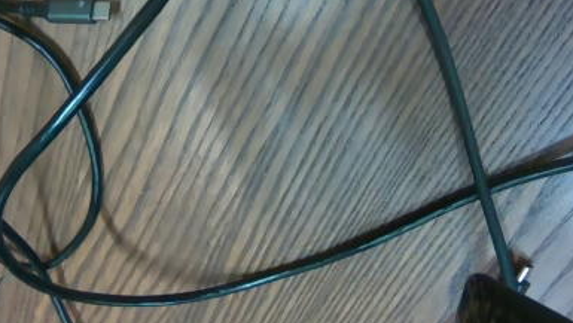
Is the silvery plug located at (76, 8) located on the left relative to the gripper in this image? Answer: yes
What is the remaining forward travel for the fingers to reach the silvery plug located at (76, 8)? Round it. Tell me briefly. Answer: Around 12 cm forward.
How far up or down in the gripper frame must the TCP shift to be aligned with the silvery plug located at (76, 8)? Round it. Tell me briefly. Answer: Around 3 cm up, I think.
